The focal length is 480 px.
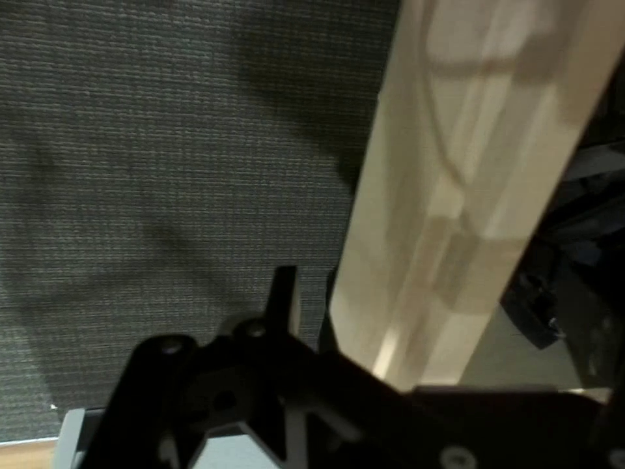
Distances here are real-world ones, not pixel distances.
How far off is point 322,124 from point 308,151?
0.054 m

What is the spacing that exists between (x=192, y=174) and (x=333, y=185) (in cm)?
25.2

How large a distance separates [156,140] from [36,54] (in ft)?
0.642

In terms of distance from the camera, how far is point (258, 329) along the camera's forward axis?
115 millimetres

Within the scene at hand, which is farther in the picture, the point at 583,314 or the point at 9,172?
the point at 9,172

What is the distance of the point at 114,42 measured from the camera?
0.719 meters

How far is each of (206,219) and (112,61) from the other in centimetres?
29.7

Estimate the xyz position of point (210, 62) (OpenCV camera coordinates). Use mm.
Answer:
(-156, -265, 750)

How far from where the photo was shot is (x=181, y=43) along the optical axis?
0.730 metres

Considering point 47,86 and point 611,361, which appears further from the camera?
point 47,86

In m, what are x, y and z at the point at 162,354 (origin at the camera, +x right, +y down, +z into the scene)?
(-0.032, 0.026, 0.105)

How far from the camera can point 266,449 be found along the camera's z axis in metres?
0.108

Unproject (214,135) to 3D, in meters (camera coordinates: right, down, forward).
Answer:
(-0.163, -0.165, 0.811)

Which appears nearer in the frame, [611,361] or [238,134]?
[611,361]

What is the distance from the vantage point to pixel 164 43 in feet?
2.385

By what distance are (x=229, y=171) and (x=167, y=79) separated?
179 millimetres

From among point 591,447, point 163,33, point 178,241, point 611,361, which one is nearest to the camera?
point 591,447

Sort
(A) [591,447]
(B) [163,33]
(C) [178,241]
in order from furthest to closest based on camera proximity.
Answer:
1. (C) [178,241]
2. (B) [163,33]
3. (A) [591,447]

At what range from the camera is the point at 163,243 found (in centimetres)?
90.3

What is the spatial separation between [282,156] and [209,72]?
18.1 cm

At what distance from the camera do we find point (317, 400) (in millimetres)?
86

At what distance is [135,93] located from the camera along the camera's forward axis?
2.484ft

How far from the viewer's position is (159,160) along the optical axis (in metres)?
0.819
